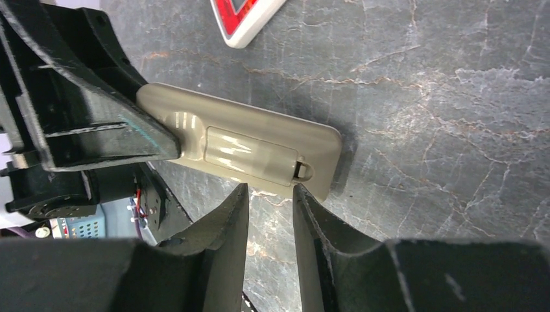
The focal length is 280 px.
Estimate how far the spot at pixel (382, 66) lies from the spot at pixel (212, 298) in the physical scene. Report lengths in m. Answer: about 0.130 metres
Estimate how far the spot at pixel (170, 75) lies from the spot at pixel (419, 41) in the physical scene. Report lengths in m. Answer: about 0.270 metres
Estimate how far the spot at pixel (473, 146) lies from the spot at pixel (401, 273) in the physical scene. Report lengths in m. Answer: about 0.113 metres
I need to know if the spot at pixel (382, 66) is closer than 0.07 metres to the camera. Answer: no
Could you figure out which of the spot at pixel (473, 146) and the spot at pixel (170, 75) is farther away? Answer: the spot at pixel (170, 75)
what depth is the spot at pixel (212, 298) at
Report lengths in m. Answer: about 0.061 metres
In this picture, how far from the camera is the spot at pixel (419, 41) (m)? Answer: about 0.127 metres
